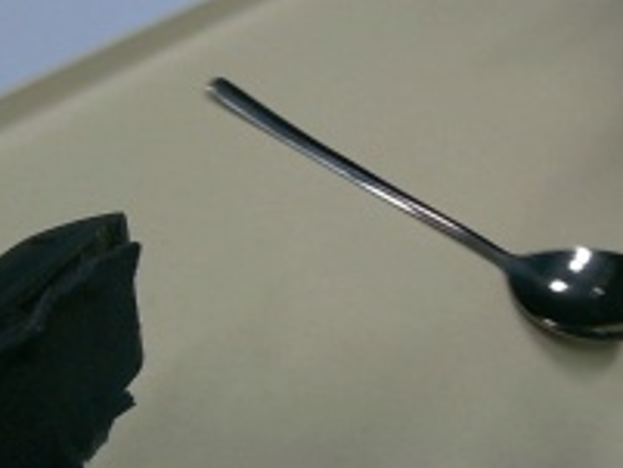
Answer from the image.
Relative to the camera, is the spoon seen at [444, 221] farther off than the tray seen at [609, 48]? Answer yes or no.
No
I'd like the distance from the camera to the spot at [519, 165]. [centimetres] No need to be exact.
Around 24 centimetres
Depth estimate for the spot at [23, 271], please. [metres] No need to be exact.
Around 0.08 metres
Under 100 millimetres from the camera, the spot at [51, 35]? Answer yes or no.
No
